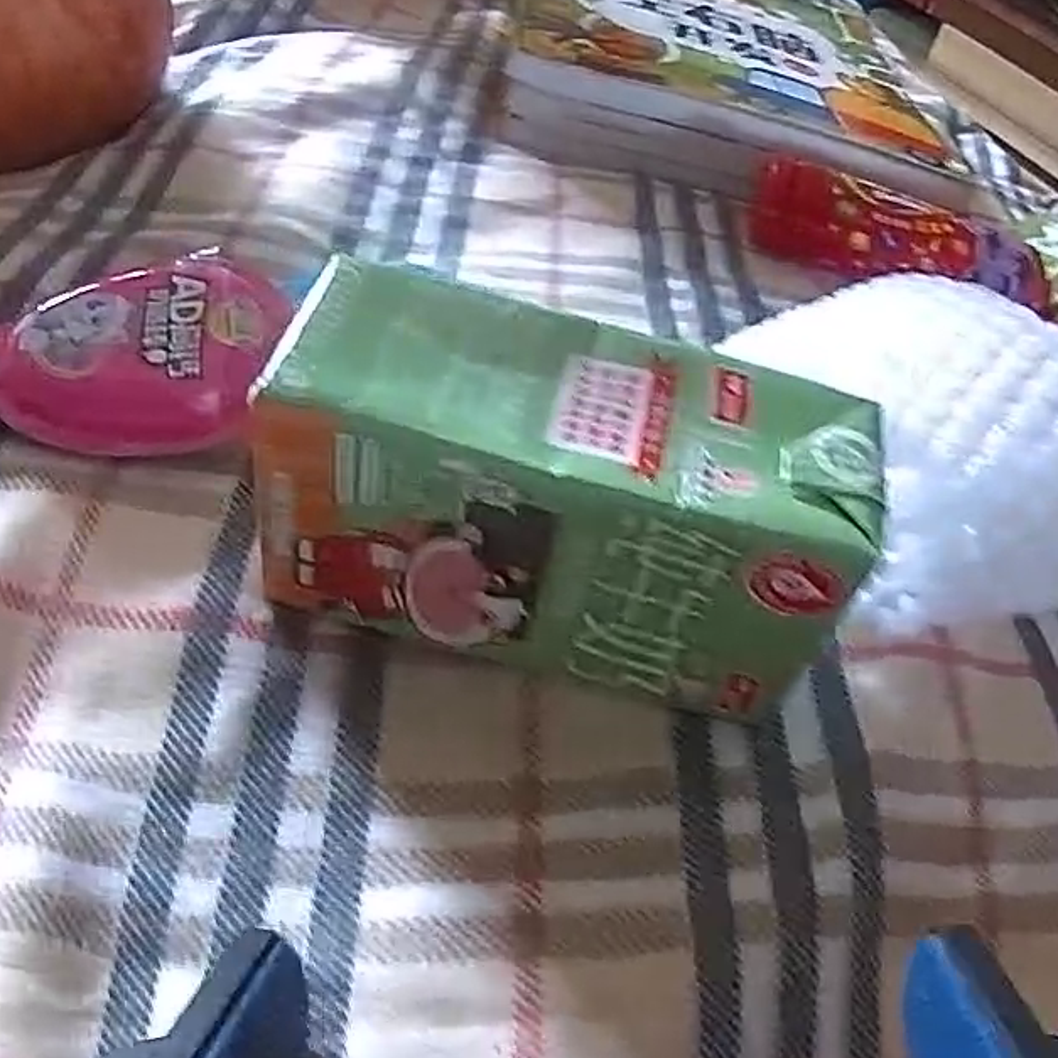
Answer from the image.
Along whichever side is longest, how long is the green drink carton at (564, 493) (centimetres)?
Roughly 8.4 centimeters.
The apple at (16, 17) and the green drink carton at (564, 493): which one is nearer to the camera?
The green drink carton, it seems.
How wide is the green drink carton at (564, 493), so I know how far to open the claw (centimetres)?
About 5.3 centimeters.
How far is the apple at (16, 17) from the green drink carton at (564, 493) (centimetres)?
My estimate is 20.8 centimeters.
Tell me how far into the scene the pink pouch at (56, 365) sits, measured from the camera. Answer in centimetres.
The pink pouch at (56, 365) sits about 16.1 centimeters away.
